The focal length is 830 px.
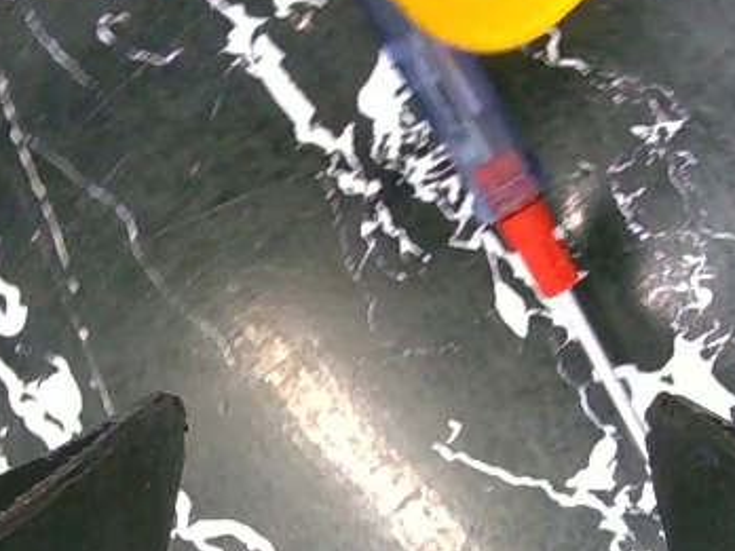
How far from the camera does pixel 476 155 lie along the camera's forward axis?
0.20 meters

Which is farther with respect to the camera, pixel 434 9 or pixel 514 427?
pixel 514 427

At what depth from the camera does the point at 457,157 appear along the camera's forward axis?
0.21 meters

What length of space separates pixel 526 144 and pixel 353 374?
81mm

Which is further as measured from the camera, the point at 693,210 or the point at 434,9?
the point at 693,210

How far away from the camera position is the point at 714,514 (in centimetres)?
11.0

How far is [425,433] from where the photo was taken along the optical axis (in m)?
0.24

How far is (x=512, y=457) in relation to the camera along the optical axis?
236 mm

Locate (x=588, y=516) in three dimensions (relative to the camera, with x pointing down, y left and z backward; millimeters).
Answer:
(71, -65, -236)

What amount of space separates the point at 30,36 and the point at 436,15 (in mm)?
131

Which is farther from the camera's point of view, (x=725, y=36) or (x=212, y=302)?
(x=212, y=302)

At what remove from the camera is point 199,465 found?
0.828 ft

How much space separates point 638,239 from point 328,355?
92mm

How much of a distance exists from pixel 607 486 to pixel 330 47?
0.474 ft

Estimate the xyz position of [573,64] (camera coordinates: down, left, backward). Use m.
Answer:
(-0.054, -0.052, -0.209)

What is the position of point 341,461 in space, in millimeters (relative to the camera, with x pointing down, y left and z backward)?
(55, 8, -245)

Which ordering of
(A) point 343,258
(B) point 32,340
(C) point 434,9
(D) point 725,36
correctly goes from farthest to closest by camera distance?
1. (B) point 32,340
2. (A) point 343,258
3. (D) point 725,36
4. (C) point 434,9

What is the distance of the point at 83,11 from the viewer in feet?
0.75

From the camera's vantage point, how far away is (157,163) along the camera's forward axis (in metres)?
0.23

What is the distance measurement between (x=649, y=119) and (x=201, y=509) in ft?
0.57

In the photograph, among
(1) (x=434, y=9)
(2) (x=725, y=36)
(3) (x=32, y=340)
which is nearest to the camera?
(1) (x=434, y=9)

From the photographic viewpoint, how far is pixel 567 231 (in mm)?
219

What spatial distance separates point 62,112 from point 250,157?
0.05 metres
